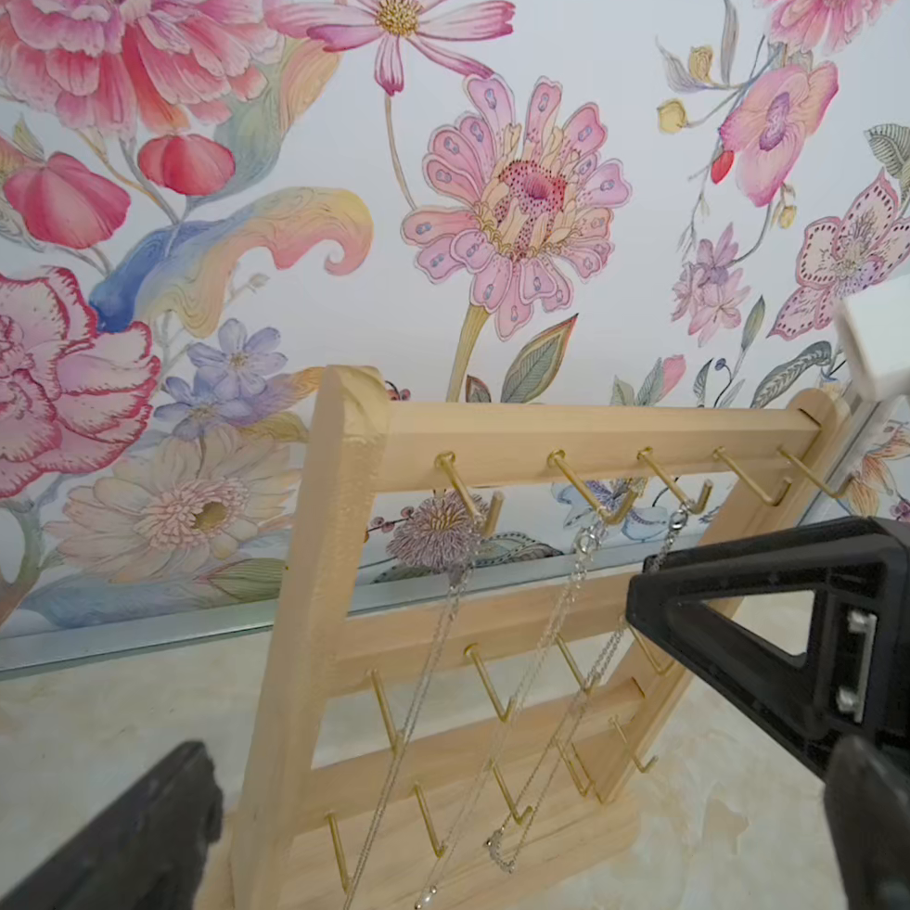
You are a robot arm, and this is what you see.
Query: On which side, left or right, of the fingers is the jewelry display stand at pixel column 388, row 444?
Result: left
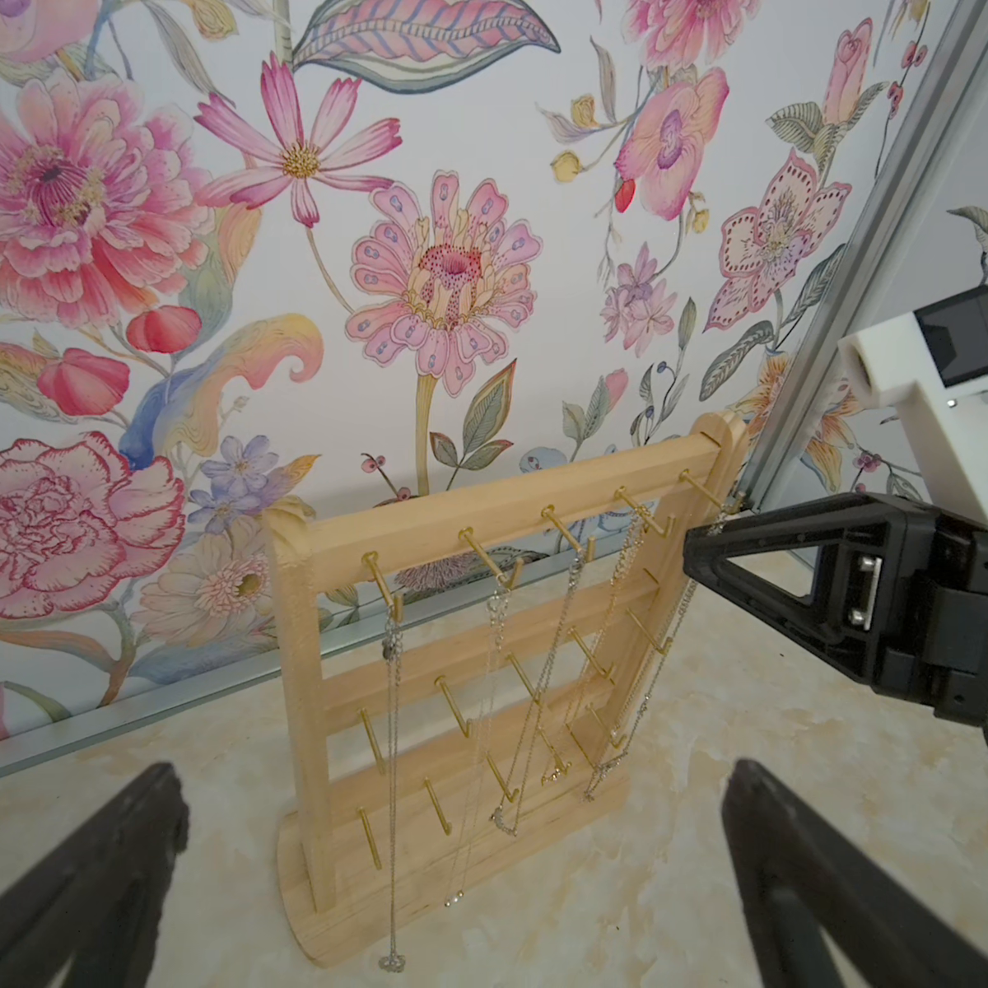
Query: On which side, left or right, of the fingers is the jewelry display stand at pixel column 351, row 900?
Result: left
